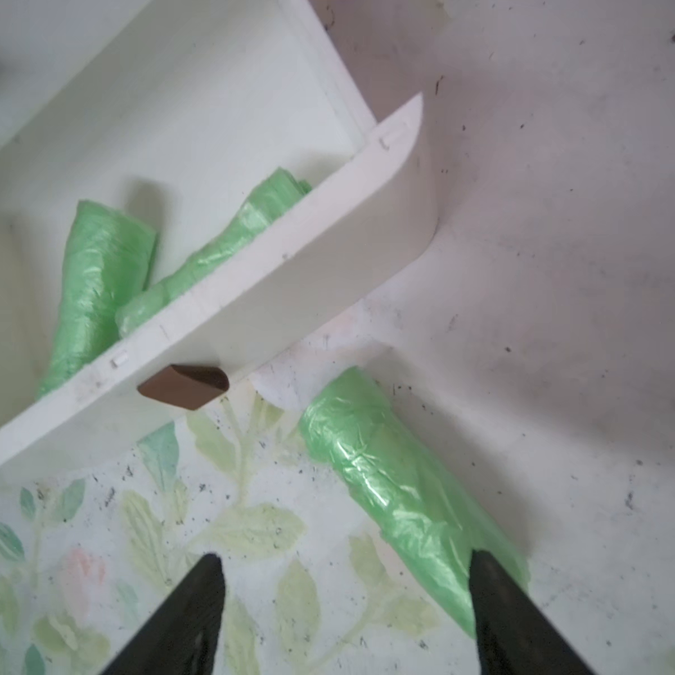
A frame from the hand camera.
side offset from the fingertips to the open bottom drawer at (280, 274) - 2.3 cm left
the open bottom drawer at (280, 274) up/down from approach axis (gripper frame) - 5.1 cm up
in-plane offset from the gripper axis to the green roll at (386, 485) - 1.6 cm right, 2.4 cm down
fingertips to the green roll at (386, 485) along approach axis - 5.1 cm
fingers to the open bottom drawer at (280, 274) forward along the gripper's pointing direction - 6.7 cm
